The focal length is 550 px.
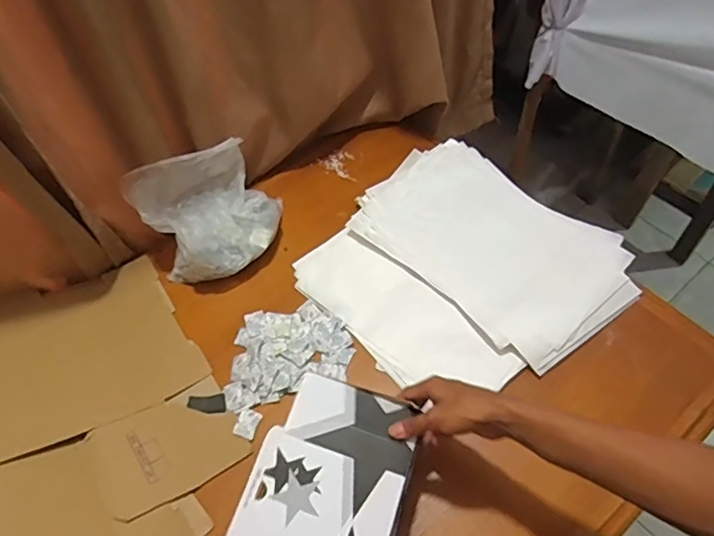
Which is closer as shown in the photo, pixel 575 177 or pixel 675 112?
pixel 675 112

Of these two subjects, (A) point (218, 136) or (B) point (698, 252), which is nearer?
(A) point (218, 136)

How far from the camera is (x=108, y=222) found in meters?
0.893

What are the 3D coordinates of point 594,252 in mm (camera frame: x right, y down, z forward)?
(370, -24, 861)

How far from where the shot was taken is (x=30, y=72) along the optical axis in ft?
2.148

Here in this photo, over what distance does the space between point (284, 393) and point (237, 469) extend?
0.386ft

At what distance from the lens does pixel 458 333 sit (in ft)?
2.684

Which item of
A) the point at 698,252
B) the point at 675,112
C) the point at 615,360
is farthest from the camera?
the point at 698,252

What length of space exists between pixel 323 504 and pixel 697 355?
0.567 metres

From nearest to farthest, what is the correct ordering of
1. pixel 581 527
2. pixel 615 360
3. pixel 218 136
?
pixel 581 527
pixel 615 360
pixel 218 136

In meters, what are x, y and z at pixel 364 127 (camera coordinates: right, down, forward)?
(0.015, -0.281, 1.102)

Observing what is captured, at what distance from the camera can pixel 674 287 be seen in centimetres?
169.9

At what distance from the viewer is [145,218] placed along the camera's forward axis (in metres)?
0.845

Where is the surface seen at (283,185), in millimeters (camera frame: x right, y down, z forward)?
(-136, -153, 1021)

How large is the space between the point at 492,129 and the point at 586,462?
5.485 ft

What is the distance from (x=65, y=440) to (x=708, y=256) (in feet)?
6.248

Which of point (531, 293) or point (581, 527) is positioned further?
point (531, 293)

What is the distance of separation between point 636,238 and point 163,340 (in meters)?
1.686

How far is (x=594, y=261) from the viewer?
0.855 metres

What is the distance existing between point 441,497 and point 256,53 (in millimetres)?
687

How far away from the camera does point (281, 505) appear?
0.592 meters

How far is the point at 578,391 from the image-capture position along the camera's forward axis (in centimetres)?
76.8

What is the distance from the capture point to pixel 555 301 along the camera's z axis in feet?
2.700
